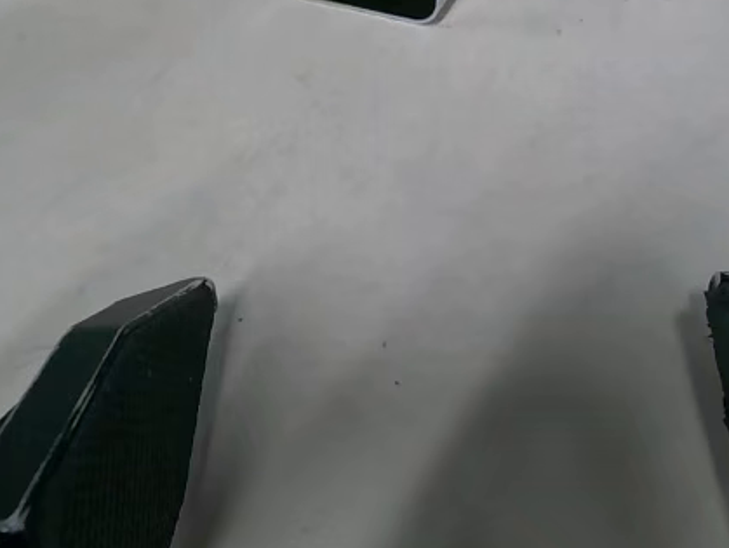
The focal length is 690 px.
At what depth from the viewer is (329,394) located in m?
0.103

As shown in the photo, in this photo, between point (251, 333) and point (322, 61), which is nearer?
point (251, 333)

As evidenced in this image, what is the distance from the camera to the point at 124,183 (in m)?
0.132

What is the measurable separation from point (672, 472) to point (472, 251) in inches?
1.81

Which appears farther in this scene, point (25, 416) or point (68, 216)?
point (68, 216)

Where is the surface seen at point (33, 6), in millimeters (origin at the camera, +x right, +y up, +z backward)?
(-83, 67, -172)

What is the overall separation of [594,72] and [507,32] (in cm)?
2.3

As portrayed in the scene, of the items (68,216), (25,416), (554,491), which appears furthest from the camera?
(68,216)

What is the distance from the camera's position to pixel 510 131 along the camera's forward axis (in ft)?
0.437

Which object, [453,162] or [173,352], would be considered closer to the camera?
[173,352]

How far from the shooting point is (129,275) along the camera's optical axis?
11.9cm

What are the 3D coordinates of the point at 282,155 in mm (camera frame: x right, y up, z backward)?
(-16, 23, -134)

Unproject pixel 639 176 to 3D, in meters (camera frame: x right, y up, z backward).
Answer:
(0.051, 0.018, -0.125)

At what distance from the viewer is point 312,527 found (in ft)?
0.300

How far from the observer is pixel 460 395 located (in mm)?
102

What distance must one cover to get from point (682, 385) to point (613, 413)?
0.038 feet

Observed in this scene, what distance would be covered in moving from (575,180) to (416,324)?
0.140ft

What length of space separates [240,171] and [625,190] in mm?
72

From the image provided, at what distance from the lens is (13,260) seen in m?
0.122

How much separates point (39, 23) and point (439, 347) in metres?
0.131

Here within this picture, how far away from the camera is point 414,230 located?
4.75 inches

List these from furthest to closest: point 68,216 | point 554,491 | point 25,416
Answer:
point 68,216, point 554,491, point 25,416

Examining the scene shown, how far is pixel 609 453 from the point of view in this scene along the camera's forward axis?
0.311 feet
